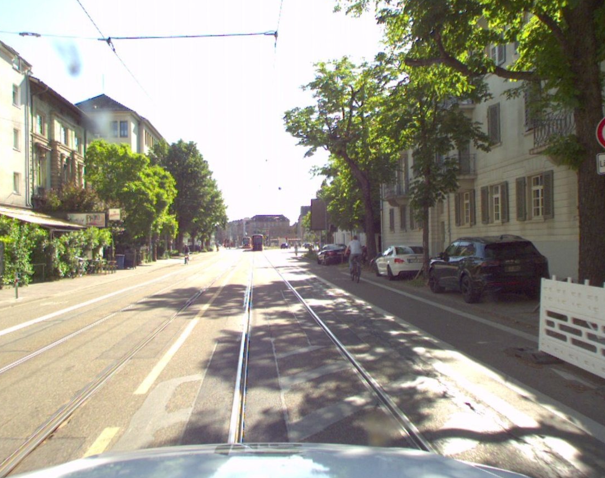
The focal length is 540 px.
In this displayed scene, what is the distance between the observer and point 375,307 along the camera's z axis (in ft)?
41.6

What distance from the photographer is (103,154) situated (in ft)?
140

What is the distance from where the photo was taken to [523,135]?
2169 cm

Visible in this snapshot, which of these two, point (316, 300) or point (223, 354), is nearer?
point (223, 354)

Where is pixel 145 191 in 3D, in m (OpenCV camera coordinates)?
(-12.47, -3.66, 40.88)

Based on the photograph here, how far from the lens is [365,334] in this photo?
8858 millimetres

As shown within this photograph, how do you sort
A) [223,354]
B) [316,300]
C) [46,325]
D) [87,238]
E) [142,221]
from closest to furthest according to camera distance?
[223,354], [46,325], [316,300], [87,238], [142,221]

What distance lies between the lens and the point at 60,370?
630 centimetres

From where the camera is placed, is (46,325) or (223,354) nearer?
(223,354)

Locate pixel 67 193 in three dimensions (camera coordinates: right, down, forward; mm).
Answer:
(-16482, -3061, 35747)

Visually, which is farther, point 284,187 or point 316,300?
point 284,187

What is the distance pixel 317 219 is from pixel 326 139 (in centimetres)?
2831

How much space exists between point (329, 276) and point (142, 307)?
12.4m

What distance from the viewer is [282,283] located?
66.7 feet

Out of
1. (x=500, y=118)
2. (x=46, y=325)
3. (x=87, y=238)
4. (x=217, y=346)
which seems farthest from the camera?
(x=87, y=238)

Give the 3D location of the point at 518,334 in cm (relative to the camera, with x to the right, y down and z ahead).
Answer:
(347, 155, 920)

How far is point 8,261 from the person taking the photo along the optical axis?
792 inches

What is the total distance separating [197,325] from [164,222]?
37279 millimetres

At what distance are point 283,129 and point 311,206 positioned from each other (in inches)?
1040

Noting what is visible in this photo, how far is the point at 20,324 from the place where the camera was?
1037 centimetres

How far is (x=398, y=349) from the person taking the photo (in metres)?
7.75

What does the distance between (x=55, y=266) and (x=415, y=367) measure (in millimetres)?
22959

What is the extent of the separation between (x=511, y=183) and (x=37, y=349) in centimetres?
1982
